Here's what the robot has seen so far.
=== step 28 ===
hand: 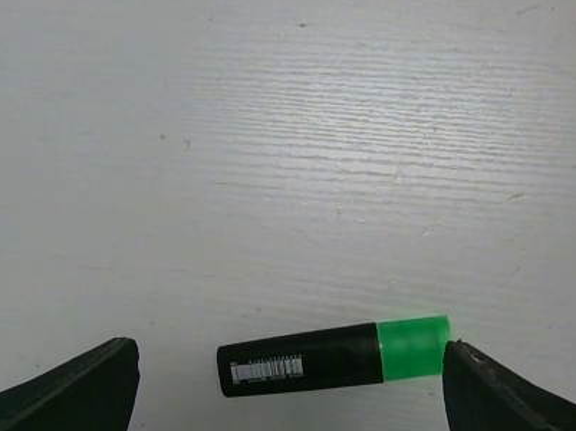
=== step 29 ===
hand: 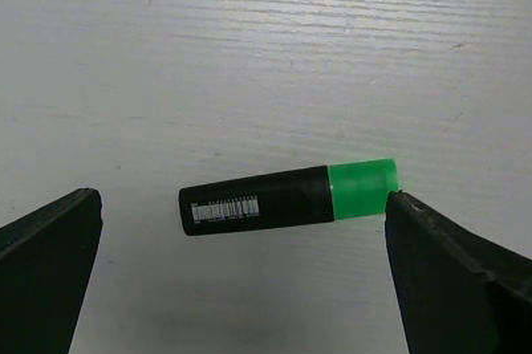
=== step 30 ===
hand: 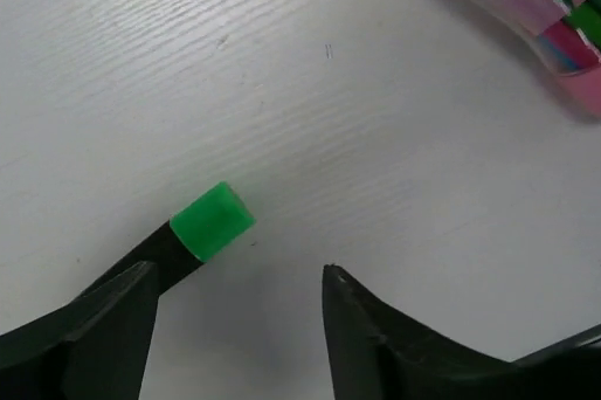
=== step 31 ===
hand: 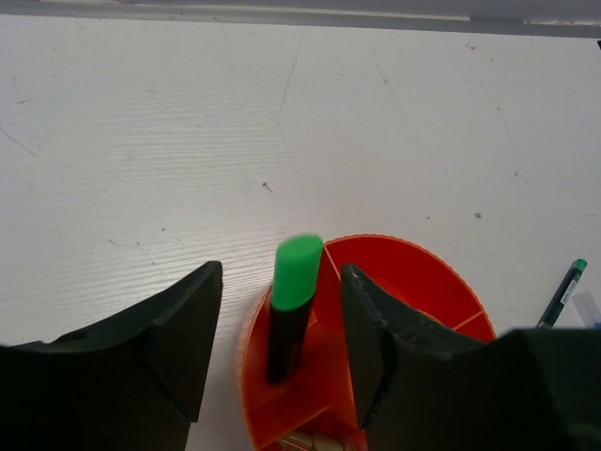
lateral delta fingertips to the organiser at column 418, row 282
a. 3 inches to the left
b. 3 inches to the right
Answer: b
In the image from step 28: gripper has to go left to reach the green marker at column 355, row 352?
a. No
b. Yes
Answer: a
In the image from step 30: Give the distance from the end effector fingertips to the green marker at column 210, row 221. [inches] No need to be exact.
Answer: 3 inches
